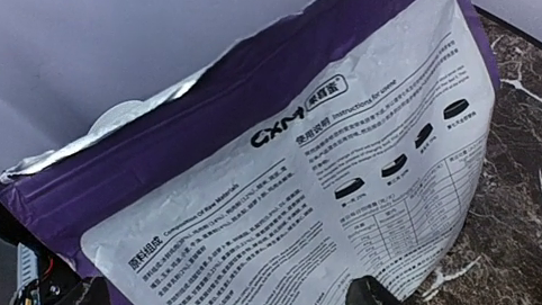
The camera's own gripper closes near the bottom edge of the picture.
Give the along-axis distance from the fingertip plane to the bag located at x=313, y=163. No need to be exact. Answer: 0.09 m.
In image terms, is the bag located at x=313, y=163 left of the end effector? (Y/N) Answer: N.
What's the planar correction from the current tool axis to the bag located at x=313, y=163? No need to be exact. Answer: 0.04 m to the right, 0.02 m down.
